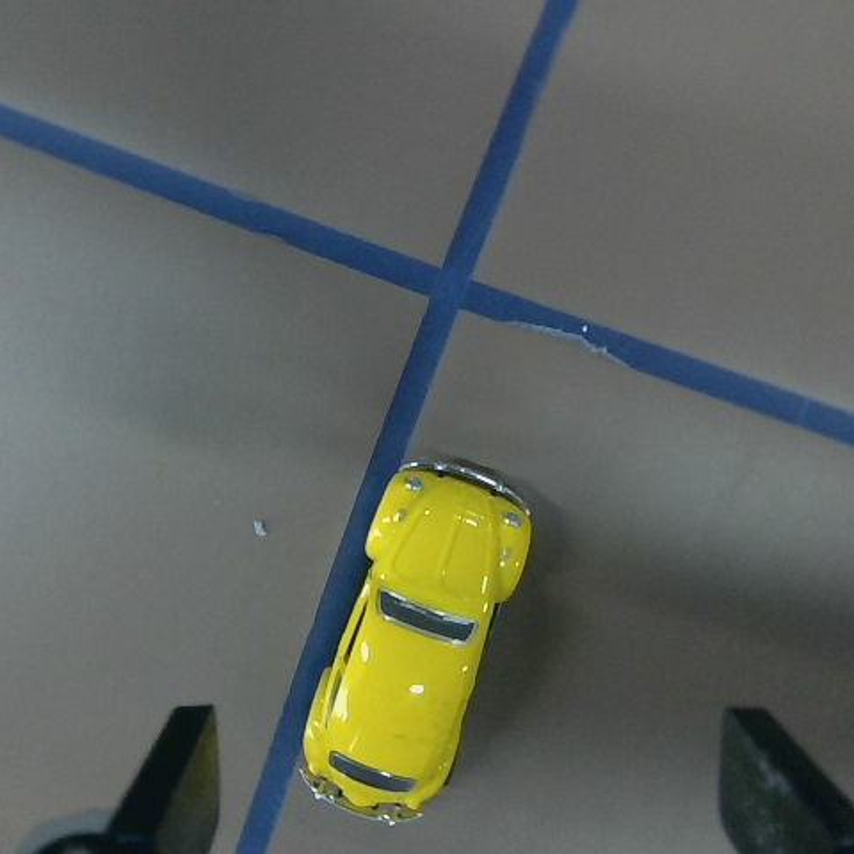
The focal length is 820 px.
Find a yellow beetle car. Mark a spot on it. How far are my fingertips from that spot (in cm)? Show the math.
Where the fingertips would meet: at (463, 725), depth ≈ 16.0 cm
Yellow beetle car: at (449, 538), depth ≈ 23.2 cm
Ahead = object depth - fingertip depth = 23.2 - 16.0 = 7.2 cm
Right of the fingertips ≈ 0.1 cm
Down from the fingertips ≈ -2.7 cm
Straight-line distance = √(ahead² + right² + down²) = √(7.2² + 0.1² + (-2.7)²) = 7.7 cm
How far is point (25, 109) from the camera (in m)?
0.257
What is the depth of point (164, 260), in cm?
25.6
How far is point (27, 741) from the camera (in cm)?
27.0
